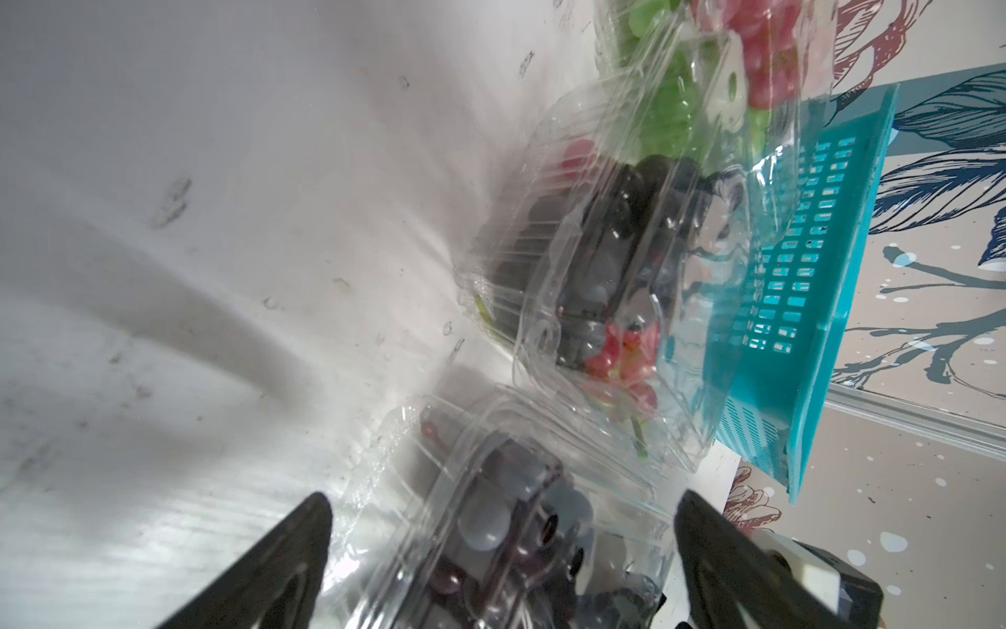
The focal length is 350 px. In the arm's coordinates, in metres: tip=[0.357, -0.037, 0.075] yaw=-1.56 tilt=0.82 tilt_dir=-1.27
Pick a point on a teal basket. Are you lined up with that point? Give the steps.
Teal basket: at (801, 280)
Where the gripper would land if lowered vertically: (390, 420)
Offset right in the picture ≈ 0.248 m
Offset up in the picture ≈ 0.029 m
Picture right, in the arm's axes = (cos(yaw), sin(yaw)) = (cos(-1.56), sin(-1.56)) = (0.011, -1.000)
Picture up, in the arm's axes = (-sin(yaw), cos(yaw)) = (1.000, 0.011)
Move = offset right * picture right + offset up * picture up = 0.248 * (0.011, -1.000) + 0.029 * (1.000, 0.011) = (0.032, -0.248) m
Goal = tip + move = (0.357, -0.037) + (0.032, -0.248) = (0.389, -0.285) m
Length of the move = sqrt(0.032^2 + (-0.248)^2) = 0.250 m
Lined up (within 0.02 m)? 0.250 >= 0.02, so no
